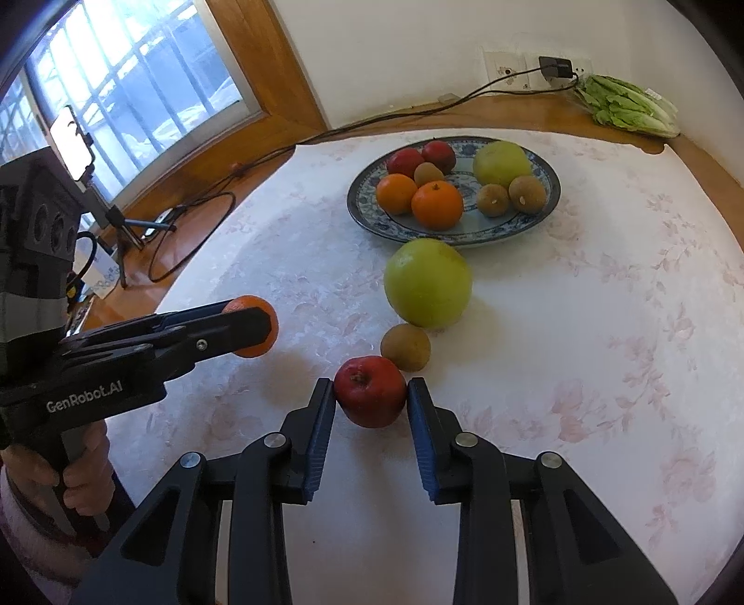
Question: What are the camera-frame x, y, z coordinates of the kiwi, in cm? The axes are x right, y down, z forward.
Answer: (1.6, 1.6, 13.2)

